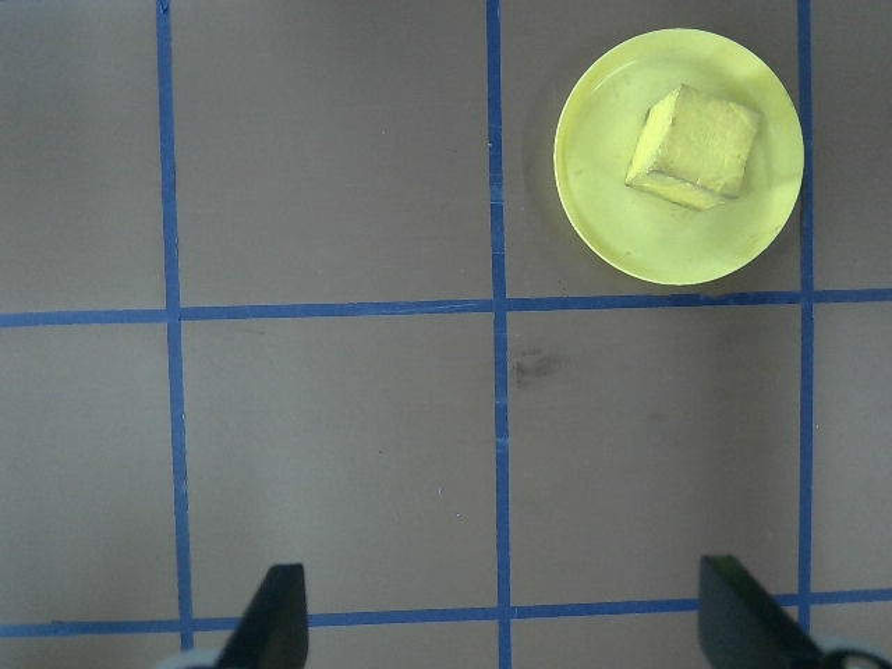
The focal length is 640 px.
(1) Not the length, the width: how wide is the yellow block?
Solution: 7.7cm
(2) Report the depth value at the yellow block.
Solution: 42.0cm
